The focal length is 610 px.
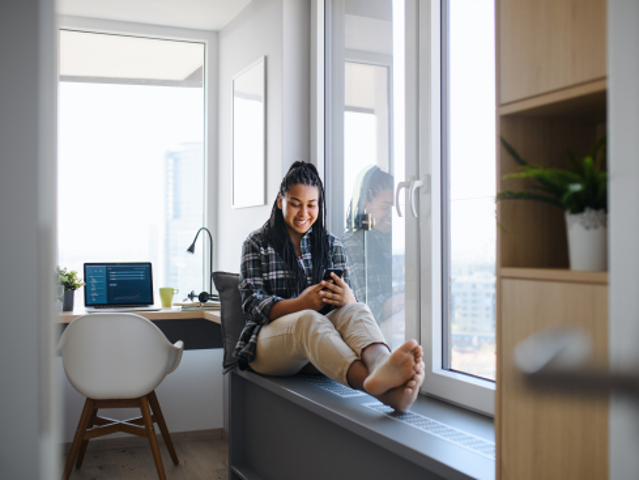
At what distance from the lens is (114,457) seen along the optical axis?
3.04 metres

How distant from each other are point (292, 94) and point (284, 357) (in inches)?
53.5

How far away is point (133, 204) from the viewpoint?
3771mm

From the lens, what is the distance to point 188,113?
3893 millimetres

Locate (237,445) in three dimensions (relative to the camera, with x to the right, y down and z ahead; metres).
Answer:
(-0.35, 0.86, 2.58)

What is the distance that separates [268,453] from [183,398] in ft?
3.62

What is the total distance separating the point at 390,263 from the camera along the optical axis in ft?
7.59

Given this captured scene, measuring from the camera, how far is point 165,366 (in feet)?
8.56

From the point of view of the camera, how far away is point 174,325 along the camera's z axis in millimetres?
3241

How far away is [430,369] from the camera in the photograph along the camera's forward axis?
79.9 inches

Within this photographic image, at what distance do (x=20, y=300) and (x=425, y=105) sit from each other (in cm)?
189

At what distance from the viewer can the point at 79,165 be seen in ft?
12.0

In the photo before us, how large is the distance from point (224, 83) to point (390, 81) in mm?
1745

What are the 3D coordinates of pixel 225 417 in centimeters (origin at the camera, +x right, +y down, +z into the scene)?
(-51, 97, 335)

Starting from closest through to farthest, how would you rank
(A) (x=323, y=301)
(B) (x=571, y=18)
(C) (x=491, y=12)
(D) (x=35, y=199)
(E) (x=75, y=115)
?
(D) (x=35, y=199)
(B) (x=571, y=18)
(C) (x=491, y=12)
(A) (x=323, y=301)
(E) (x=75, y=115)

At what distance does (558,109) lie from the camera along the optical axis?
1036 millimetres

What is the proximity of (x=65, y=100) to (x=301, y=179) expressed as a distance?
6.47 ft

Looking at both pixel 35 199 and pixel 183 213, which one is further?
pixel 183 213

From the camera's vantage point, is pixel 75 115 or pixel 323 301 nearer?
pixel 323 301

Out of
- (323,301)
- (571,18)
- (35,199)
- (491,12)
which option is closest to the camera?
(35,199)

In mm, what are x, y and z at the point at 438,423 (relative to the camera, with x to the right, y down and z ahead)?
(323, 497, 1648)

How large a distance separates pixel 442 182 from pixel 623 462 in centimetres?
141

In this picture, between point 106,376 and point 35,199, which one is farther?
point 106,376
